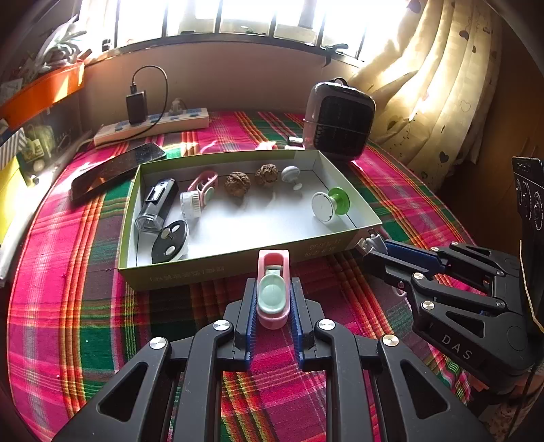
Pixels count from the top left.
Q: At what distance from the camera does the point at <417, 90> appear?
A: 418 mm
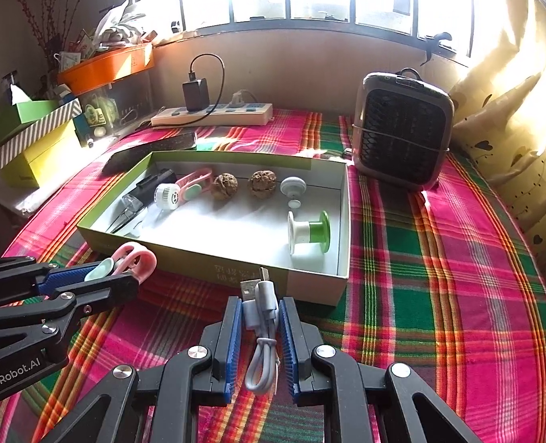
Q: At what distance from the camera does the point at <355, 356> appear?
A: 137 mm
